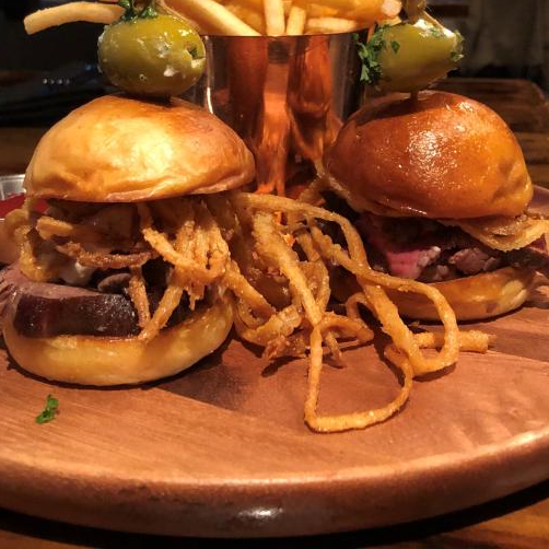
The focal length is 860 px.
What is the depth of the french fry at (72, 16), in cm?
33.5
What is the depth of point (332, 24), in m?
0.359
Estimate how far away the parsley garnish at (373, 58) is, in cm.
30.6
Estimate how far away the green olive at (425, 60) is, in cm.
29.7
